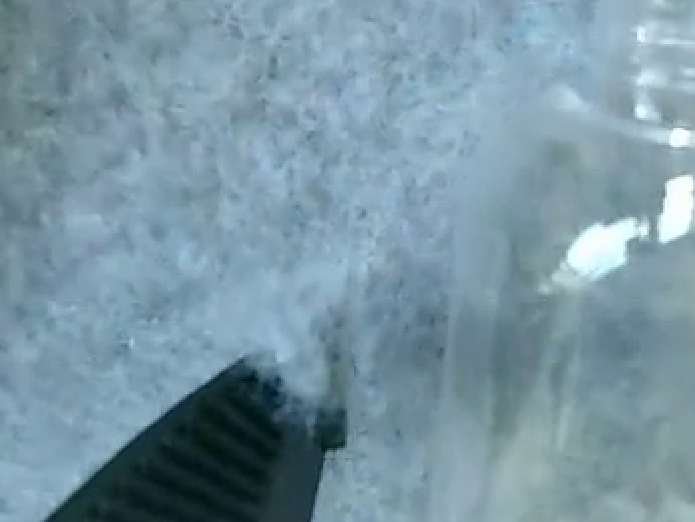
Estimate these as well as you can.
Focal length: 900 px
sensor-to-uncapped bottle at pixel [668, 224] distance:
11.2 centimeters.
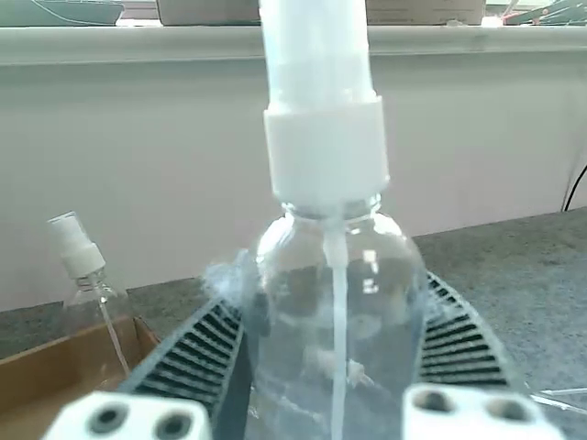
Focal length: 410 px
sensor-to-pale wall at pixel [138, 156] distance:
42.8 centimeters.
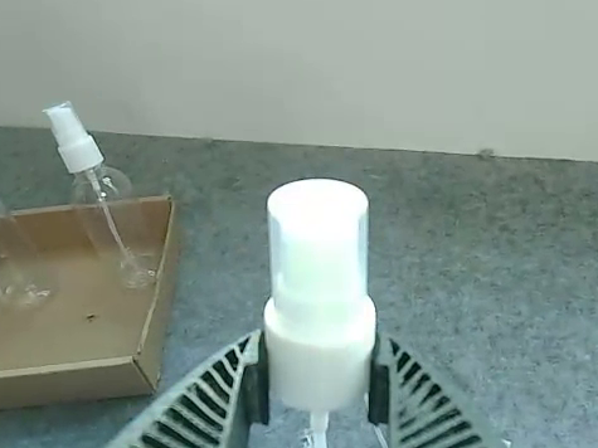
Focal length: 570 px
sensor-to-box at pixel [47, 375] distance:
34.6 centimeters.
